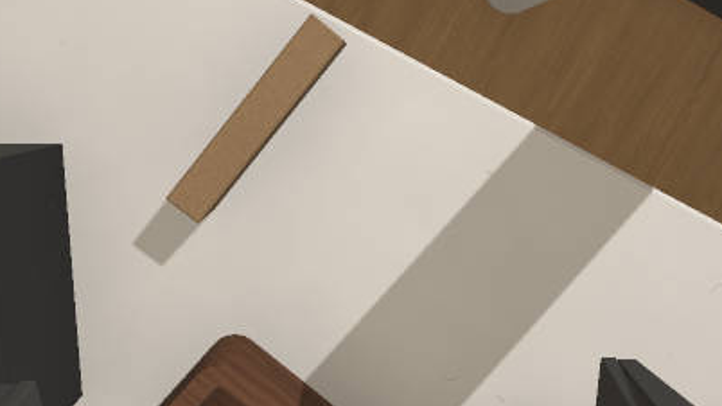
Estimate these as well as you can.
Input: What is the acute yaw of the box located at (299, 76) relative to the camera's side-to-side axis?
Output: Roughly 51°.
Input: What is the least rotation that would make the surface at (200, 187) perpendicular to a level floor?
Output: Roughly 90°.
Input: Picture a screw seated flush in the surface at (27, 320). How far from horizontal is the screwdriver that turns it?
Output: Roughly 0°.
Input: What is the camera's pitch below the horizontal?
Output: Roughly 78°.
